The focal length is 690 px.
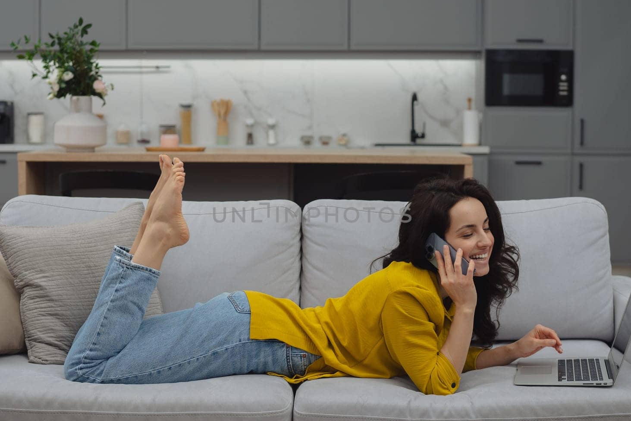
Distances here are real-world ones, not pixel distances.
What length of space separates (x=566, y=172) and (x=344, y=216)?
10.2 ft

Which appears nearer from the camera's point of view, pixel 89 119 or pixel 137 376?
pixel 137 376

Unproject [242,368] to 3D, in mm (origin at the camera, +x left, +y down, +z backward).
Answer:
(188, 405, -1768)

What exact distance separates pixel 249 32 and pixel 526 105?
79.2 inches

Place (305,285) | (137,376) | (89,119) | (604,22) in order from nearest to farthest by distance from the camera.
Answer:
(137,376) < (305,285) < (89,119) < (604,22)

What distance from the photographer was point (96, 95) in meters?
3.41

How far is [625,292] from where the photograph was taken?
214cm

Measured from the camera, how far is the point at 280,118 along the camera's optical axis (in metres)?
5.33

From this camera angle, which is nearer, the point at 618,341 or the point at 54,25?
the point at 618,341

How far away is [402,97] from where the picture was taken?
17.3ft

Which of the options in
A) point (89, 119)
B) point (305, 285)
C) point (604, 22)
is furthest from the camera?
point (604, 22)

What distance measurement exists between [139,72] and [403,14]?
205 centimetres

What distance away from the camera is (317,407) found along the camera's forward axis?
1.59 meters

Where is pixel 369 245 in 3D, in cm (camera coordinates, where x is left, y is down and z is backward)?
(-17, 11, -212)

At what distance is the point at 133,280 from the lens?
173cm

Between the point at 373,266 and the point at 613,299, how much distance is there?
760 mm

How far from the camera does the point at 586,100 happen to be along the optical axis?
4.77 metres

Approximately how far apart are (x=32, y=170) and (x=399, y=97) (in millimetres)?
2883

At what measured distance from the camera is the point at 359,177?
9.58ft

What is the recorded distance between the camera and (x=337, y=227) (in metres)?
2.15

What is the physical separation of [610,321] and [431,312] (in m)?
0.77

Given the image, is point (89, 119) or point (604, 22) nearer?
point (89, 119)

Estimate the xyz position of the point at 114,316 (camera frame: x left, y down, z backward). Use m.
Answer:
(0.50, 0.27, -1.72)
